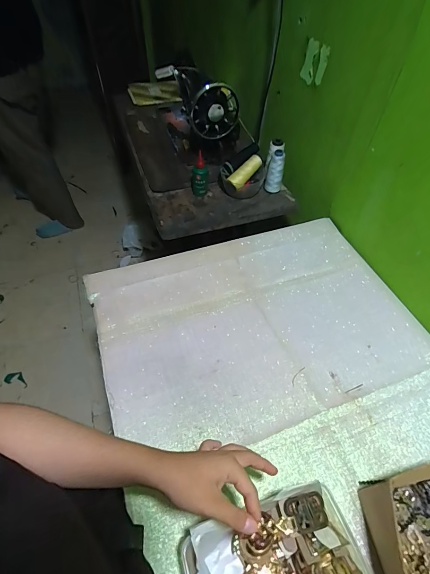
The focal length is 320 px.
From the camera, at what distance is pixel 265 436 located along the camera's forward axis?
1.644 ft

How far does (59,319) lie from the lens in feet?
4.90

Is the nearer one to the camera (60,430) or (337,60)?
(60,430)

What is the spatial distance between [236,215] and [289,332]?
0.36 meters

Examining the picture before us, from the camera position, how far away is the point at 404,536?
1.344ft

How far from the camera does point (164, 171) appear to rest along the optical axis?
0.90 meters

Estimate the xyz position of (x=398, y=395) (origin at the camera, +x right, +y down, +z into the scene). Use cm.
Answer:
(31.0, 18.4, 53.8)

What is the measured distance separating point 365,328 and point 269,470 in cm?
35.1

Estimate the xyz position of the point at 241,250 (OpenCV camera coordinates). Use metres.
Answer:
(0.060, -0.083, 0.734)

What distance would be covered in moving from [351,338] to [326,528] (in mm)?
320

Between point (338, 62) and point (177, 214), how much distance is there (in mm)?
485

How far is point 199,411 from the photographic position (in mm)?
524

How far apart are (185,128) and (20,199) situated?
1437 mm

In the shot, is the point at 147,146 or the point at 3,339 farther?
the point at 3,339

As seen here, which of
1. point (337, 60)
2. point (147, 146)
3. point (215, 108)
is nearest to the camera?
point (337, 60)

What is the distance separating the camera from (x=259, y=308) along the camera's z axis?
65.3cm

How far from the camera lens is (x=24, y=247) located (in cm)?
173.9

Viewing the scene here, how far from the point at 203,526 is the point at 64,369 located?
1.13m

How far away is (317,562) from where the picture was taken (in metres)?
0.37

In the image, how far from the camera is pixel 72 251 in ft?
5.67

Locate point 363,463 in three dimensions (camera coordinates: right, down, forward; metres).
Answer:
(0.223, 0.264, 0.478)

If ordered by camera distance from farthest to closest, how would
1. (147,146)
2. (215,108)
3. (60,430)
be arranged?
(147,146) > (215,108) > (60,430)

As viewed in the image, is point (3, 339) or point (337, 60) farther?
point (3, 339)
